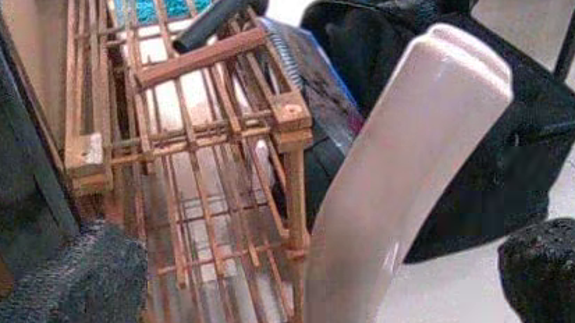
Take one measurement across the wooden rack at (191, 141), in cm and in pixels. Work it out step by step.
True size: about 25.1 cm
Endpoints: (75, 194), (298, 94)
Size in pixels = sqrt((298 - 75)^2 + (194 - 94)^2) = 244 px
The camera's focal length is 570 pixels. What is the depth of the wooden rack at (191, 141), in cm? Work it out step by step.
Distance = focal length * true size / size in pixels = 570 * 25.1 / 244 = 58.6 cm
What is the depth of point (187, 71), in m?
0.642
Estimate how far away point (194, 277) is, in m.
1.001
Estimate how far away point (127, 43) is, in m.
0.707
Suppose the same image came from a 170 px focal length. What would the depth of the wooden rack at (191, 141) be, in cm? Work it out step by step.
Distance = focal length * true size / size in pixels = 170 * 25.1 / 244 = 17.5 cm
